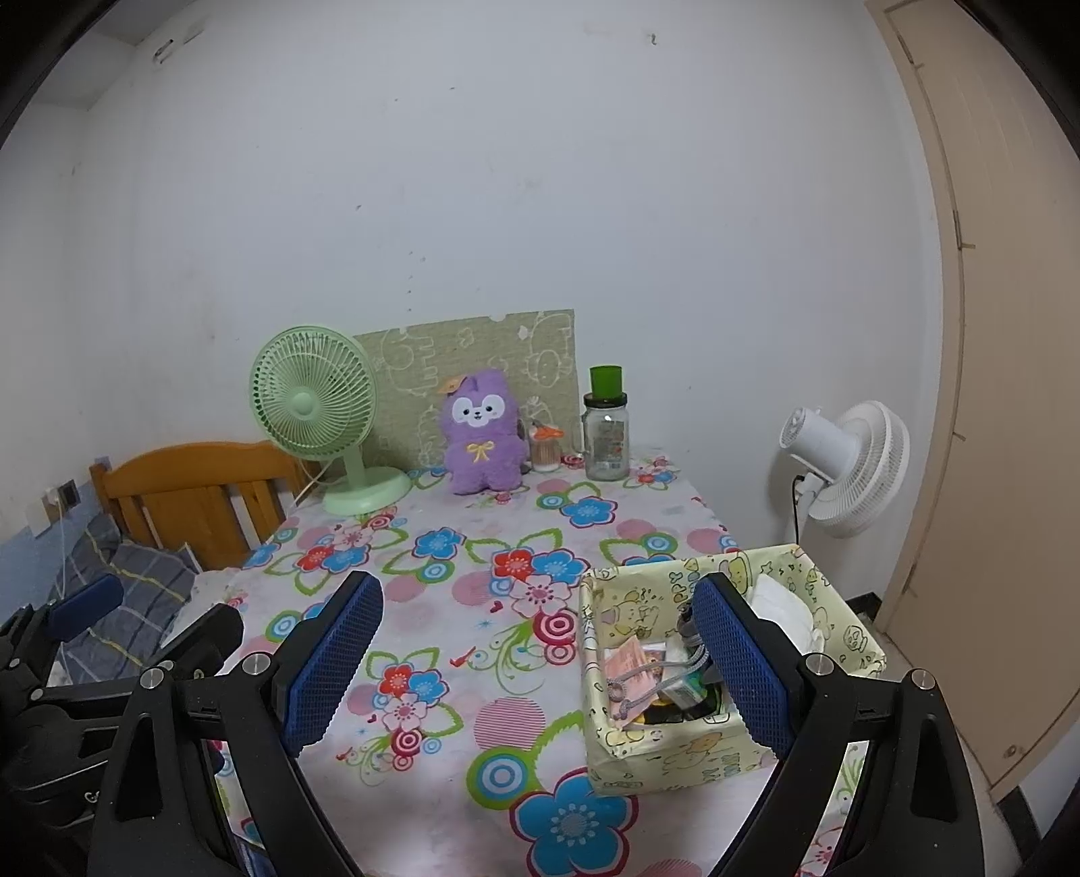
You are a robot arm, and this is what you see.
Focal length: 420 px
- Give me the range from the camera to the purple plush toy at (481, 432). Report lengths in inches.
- 27.0 in.
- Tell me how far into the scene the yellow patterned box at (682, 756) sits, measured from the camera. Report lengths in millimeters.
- 179 mm.
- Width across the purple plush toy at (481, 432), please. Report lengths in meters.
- 0.126 m.
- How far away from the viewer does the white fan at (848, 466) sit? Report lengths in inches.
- 25.1 in.
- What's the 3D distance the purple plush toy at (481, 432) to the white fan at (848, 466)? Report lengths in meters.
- 0.694 m.
